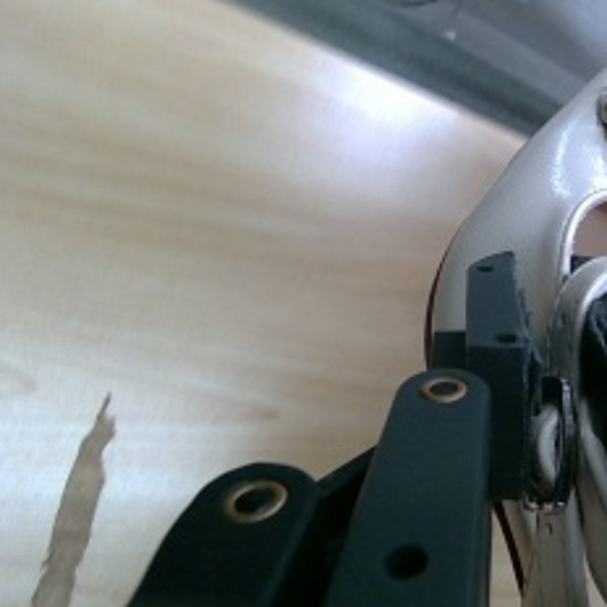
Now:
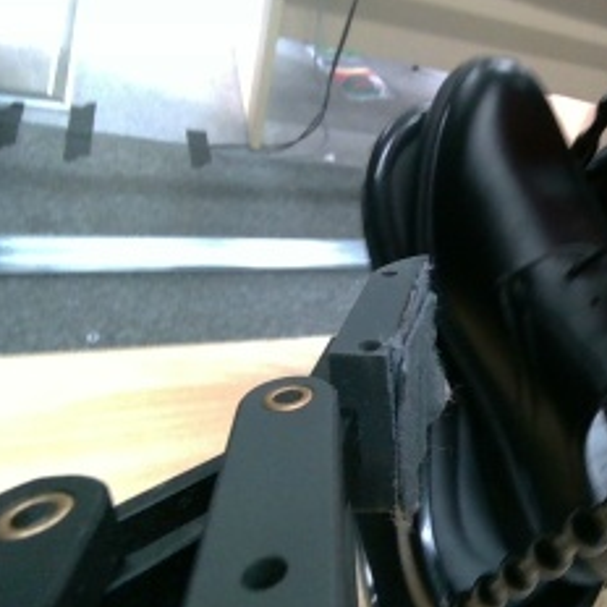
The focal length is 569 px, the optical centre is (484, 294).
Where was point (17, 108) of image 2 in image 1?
out of view
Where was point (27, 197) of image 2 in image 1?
out of view
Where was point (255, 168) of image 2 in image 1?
[374, 14]
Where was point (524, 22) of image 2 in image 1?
out of view
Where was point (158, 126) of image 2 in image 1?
out of view
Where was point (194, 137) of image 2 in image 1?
out of view
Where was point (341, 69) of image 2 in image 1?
out of view
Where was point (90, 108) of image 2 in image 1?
out of view
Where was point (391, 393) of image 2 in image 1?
on the gripper
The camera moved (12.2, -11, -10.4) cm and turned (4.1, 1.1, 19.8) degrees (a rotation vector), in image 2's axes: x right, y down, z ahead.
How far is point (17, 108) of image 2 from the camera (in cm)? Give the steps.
Same point in image 1: out of view, so can't triangulate
Depth ≈ 129.7 cm
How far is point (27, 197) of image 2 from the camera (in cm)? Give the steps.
Same point in image 1: out of view, so can't triangulate
Depth ≈ 116.3 cm
